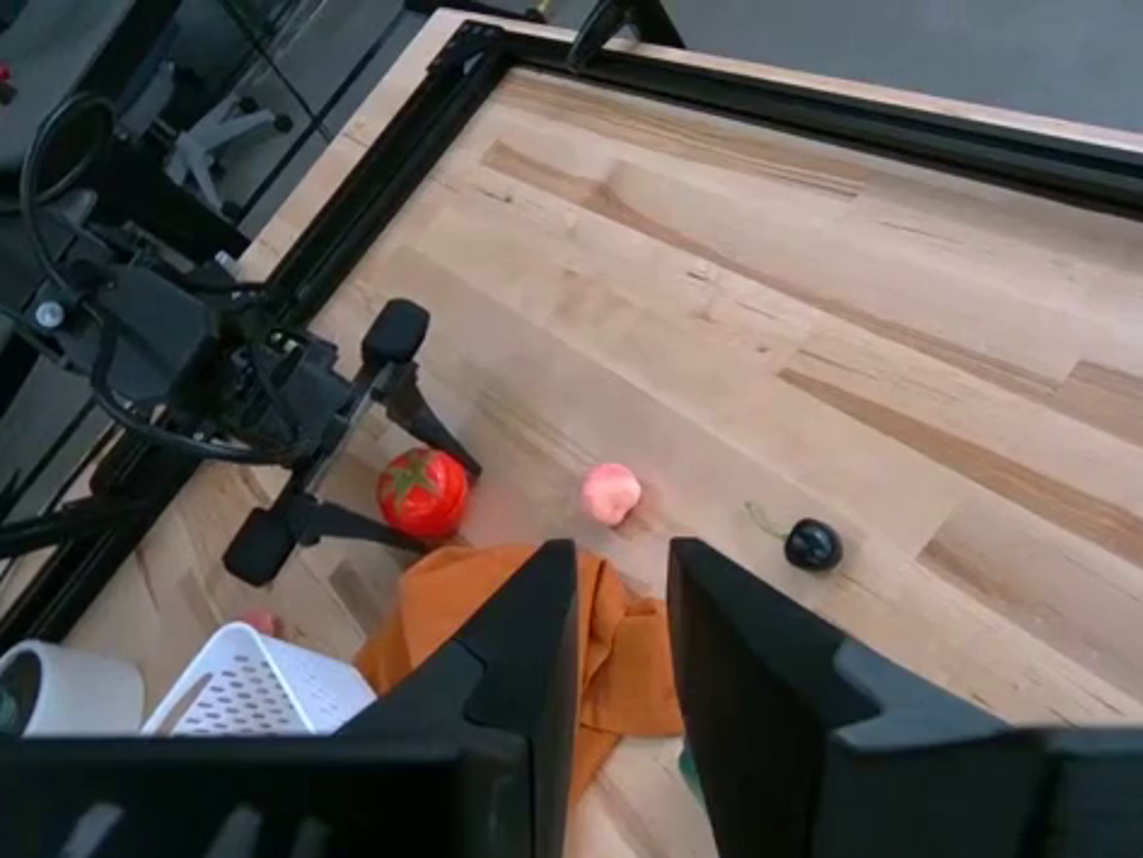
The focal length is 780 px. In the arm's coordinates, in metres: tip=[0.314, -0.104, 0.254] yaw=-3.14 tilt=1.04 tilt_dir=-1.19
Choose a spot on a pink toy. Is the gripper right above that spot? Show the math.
Pink toy: pixel (614, 491)
Where the gripper would land: (956, 797)
Gap right in the image ≈ -0.127 m
Gap up in the image ≈ 0.156 m
Image right, in the arm's axes = (cos(yaw), sin(yaw)) = (cos(-3.14), sin(-3.14)) = (-1.000, -0.002)
Image up, in the arm's axes = (-sin(yaw), cos(yaw)) = (0.002, -1.000)
Move = gap right · image right + gap up · image up = -0.127 · (-1.000, -0.002) + 0.156 · (0.002, -1.000) = (0.127, -0.156) m
Goal = tip + move = (0.314, -0.104) + (0.127, -0.156) = (0.441, -0.260) m
Distance to move = √(0.127² + (-0.156)²) = 0.201 m
Lined up (within 0.02 m)? 0.201 ≥ 0.02, so no
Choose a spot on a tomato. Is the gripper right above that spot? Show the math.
Tomato: pixel (421, 491)
Where the gripper would land: (956, 797)
Gap right in the image ≈ -0.244 m
Gap up in the image ≈ 0.179 m
Image right, in the arm's axes = (cos(yaw), sin(yaw)) = (cos(-3.14), sin(-3.14)) = (-1.000, -0.002)
Image up, in the arm's axes = (-sin(yaw), cos(yaw)) = (0.002, -1.000)
Move = gap right · image right + gap up · image up = -0.244 · (-1.000, -0.002) + 0.179 · (0.002, -1.000) = (0.244, -0.179) m
Goal = tip + move = (0.314, -0.104) + (0.244, -0.179) = (0.558, -0.283) m
Distance to move = √(0.244² + (-0.179)²) = 0.303 m
Lined up (within 0.02 m)? 0.303 ≥ 0.02, so no
